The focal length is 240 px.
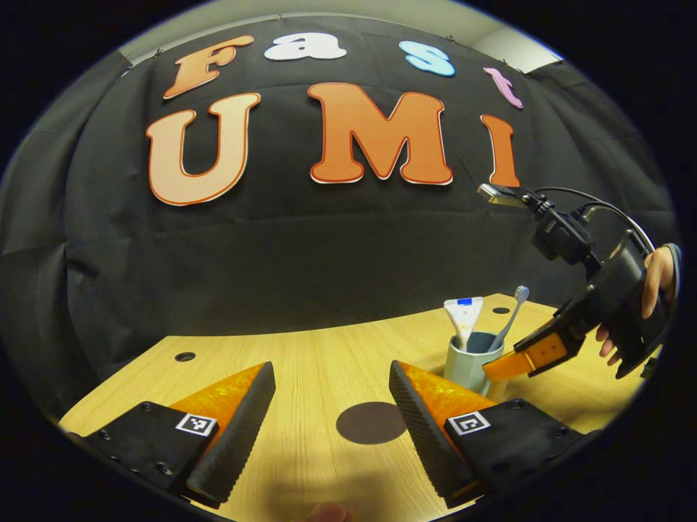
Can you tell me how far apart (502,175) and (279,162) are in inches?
26.51

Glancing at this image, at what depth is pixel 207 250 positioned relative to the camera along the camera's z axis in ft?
1.52

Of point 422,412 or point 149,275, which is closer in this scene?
point 422,412

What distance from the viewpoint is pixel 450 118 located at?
0.52m

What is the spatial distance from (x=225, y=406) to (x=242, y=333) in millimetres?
514

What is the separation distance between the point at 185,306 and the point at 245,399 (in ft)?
1.74

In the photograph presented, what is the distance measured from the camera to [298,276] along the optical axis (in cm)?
52.5

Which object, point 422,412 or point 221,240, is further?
point 221,240

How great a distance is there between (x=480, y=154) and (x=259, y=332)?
870 mm

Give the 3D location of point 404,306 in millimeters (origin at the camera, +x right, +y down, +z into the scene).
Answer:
(154, 138, 606)

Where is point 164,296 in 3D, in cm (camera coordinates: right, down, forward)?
(-46.6, 9.9, 44.9)

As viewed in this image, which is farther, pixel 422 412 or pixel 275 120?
pixel 275 120

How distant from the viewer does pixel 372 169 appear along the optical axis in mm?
508

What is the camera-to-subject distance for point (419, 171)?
0.53 meters

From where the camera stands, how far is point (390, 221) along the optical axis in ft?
1.81

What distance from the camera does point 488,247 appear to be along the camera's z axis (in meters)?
0.65

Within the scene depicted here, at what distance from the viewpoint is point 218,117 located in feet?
1.28

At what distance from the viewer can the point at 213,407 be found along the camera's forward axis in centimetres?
6.9

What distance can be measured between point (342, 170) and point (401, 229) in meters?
0.21

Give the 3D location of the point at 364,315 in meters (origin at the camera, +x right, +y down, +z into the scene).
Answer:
(0.042, 0.160, 0.583)

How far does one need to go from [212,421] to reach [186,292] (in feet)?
1.75
